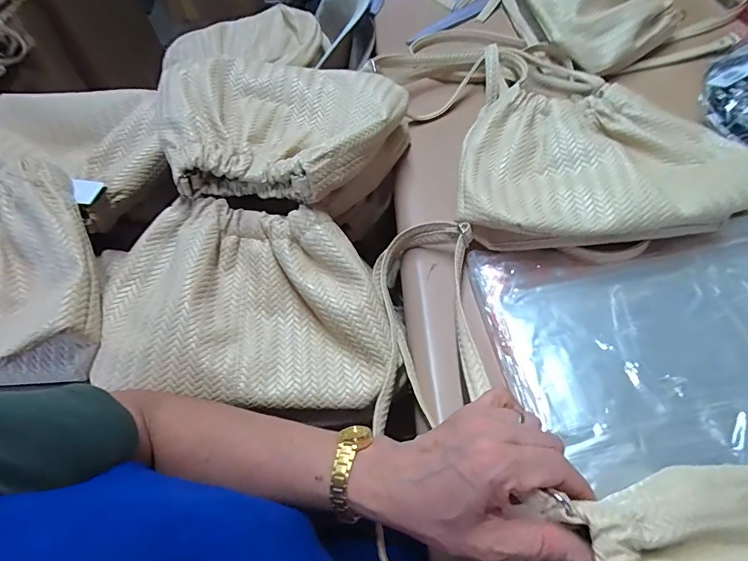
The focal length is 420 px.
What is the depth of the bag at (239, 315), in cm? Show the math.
Edges: (103, 309), (384, 311)
Physical span ≈ 29.4 cm
Span in pixels = √((384 - 103)² + (311 - 309)²) = 281 px
Depth = focal length · physical span / span in pixels = 420 · 29.4 / 281 = 43.9 cm
